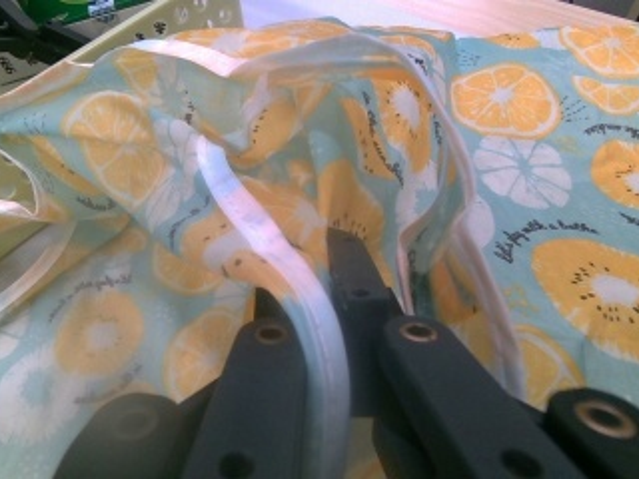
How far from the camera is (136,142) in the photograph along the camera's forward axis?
14.1cm

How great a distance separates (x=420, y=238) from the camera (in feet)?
0.579

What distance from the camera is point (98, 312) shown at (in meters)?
0.213

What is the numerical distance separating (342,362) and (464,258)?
11.7 centimetres

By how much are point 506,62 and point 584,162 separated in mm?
91

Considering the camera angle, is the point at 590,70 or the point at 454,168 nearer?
the point at 454,168

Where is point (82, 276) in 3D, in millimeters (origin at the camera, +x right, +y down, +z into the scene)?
(-127, 20, 222)

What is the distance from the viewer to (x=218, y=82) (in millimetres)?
133

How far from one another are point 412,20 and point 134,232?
0.289 m

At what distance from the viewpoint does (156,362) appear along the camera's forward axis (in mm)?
199

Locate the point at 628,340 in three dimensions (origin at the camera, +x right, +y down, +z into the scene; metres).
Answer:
(0.125, 0.041, 0.188)

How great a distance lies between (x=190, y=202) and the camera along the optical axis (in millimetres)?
113

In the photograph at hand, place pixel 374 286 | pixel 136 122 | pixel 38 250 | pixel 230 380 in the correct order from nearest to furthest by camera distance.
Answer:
1. pixel 230 380
2. pixel 374 286
3. pixel 136 122
4. pixel 38 250

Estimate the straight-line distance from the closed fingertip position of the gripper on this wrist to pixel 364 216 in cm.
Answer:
5.8

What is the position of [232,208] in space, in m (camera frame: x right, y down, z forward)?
(-0.020, -0.007, 0.098)

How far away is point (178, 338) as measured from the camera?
0.666ft

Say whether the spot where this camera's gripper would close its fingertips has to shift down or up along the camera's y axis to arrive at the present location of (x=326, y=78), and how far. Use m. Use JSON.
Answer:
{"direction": "up", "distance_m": 0.062}

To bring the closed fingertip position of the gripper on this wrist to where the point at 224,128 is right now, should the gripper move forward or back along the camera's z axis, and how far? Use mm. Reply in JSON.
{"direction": "forward", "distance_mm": 33}

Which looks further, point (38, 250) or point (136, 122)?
point (38, 250)

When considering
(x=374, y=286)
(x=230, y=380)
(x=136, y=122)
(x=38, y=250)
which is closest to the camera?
(x=230, y=380)

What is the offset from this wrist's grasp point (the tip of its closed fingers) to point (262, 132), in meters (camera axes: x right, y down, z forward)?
(-0.018, -0.044, 0.039)

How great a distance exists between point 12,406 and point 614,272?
0.922 feet

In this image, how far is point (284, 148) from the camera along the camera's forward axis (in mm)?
159

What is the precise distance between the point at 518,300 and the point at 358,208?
87mm

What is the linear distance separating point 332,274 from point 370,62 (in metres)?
0.087

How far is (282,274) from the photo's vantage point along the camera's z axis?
84 millimetres

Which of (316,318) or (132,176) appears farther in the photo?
(132,176)
